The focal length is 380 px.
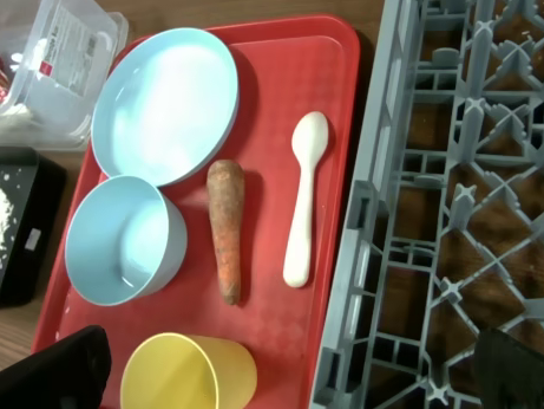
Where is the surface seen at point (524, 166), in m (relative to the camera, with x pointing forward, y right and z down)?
(0.267, 0.184, -0.028)

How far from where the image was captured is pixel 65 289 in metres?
0.417

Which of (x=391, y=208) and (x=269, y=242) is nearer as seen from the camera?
(x=391, y=208)

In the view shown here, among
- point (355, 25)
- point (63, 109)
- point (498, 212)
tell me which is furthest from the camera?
point (63, 109)

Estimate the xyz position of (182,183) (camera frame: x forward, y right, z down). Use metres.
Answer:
(0.396, -0.091, -0.021)

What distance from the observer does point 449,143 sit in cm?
28.5

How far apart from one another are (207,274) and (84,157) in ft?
0.755

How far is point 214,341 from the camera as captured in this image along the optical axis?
0.291 metres

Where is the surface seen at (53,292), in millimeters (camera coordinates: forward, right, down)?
(408, -227, 92)

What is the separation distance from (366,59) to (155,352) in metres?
0.303

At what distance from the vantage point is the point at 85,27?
0.441m

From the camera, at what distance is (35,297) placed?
1.432 ft

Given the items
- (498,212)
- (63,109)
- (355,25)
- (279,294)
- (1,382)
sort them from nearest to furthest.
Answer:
(1,382)
(498,212)
(279,294)
(355,25)
(63,109)

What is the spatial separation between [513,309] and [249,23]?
35.3cm

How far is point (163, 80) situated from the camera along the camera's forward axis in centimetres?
44.2

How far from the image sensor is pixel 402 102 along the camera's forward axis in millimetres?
283

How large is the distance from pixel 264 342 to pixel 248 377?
3.3cm

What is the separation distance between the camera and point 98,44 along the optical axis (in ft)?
1.503

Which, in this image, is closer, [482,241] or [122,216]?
[482,241]

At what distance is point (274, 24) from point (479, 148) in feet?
0.771

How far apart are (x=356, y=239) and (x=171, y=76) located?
12.68 inches

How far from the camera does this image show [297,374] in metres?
0.302

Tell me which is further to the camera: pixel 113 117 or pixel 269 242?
pixel 113 117
